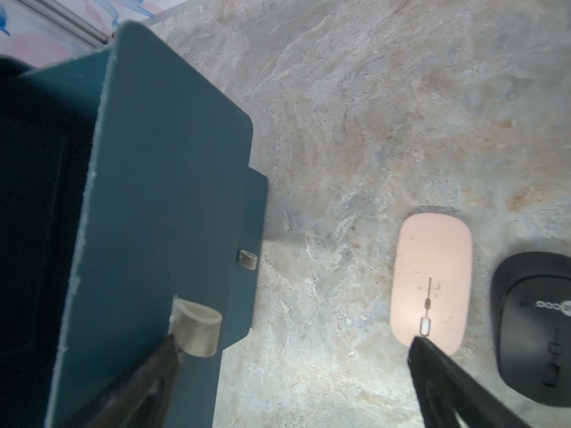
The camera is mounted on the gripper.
**Looking at the image, how far left or right of the fingertips is the pink mouse at pixel 432,282 (metres)?**
right by 0.109

**hmm, the black mouse at pixel 550,330... left of my hand or right?**
right

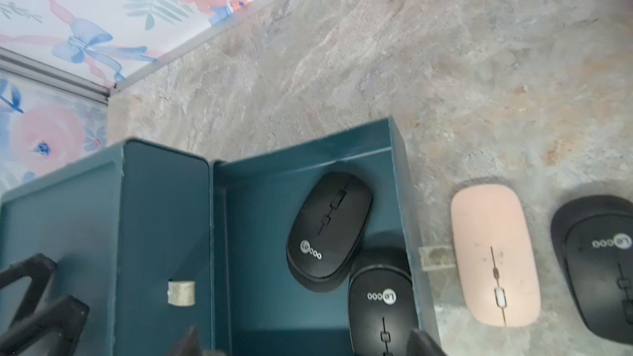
**Looking at the image, how far left or right of the fingertips is the pink mouse at pixel 494,255 (metres)?**
right by 0.153

**hmm, the black mouse at pixel 616,269... left of my hand or right?**
right

